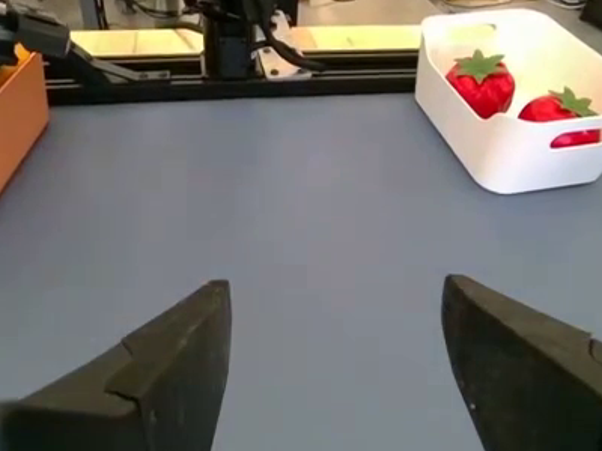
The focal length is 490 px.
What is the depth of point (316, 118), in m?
0.512
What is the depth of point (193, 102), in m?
0.522
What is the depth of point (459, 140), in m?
0.445
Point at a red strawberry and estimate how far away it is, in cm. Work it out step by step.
Pixel: (479, 77)
Edge pixels: (460, 94), (508, 72)
Size in the image = sqrt((508 - 460)**2 + (94 - 72)**2) = 53 px
Real size ~ 4.9 cm
Depth = focal length * real size / size in the image = 490 * 4.9 / 53 = 45.3 cm
